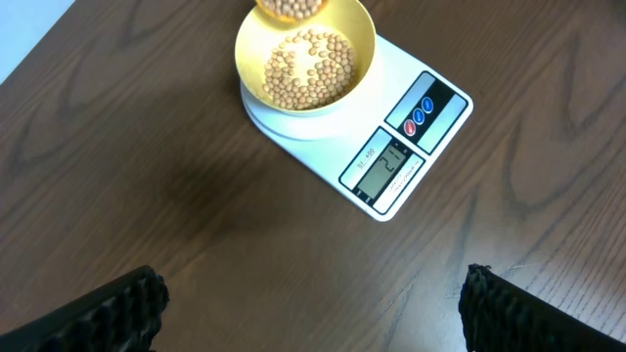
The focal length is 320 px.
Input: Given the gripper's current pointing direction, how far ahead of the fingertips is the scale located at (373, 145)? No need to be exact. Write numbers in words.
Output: Two hundred fifteen millimetres.
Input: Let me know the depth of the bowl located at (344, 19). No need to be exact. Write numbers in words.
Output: Two hundred eighty-six millimetres.
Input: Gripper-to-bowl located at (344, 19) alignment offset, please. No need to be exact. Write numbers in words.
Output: Twenty-seven millimetres to the right, seventy-four millimetres up.
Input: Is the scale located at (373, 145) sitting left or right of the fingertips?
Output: Right.
